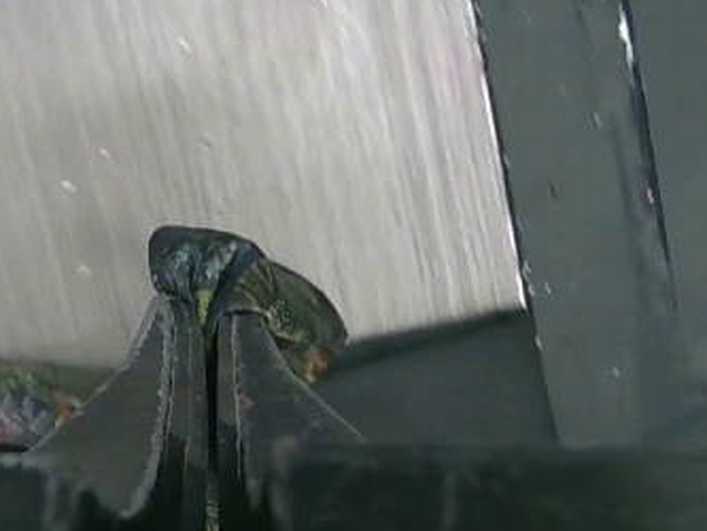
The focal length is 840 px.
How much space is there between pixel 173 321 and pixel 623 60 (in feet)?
0.905

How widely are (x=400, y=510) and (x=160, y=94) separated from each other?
0.999 ft

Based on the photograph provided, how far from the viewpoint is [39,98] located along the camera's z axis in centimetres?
31.0

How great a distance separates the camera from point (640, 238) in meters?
0.364

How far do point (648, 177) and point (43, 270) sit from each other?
0.819ft

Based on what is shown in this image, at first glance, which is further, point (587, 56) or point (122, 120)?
point (587, 56)

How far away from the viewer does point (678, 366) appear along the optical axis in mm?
376

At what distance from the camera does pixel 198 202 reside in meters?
0.328

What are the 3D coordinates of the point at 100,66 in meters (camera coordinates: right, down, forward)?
(-0.098, -0.078, 0.312)

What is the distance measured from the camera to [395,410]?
352 millimetres

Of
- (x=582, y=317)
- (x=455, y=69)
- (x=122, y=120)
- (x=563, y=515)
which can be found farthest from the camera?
(x=582, y=317)

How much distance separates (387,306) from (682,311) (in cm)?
12.4

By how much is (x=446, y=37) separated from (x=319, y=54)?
2.02 inches

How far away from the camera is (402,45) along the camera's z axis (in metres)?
0.333

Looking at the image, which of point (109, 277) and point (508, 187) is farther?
point (508, 187)

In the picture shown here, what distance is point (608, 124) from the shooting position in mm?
354

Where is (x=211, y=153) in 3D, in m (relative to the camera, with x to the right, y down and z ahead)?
(-0.057, -0.044, 0.326)

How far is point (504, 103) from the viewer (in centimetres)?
34.5

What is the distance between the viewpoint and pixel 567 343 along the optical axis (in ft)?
1.199

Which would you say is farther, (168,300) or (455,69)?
(455,69)

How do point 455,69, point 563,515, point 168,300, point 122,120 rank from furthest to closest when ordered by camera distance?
1. point 455,69
2. point 122,120
3. point 168,300
4. point 563,515

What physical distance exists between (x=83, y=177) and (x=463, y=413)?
18.2cm

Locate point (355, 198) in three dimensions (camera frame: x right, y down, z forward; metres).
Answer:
(0.000, -0.027, 0.340)
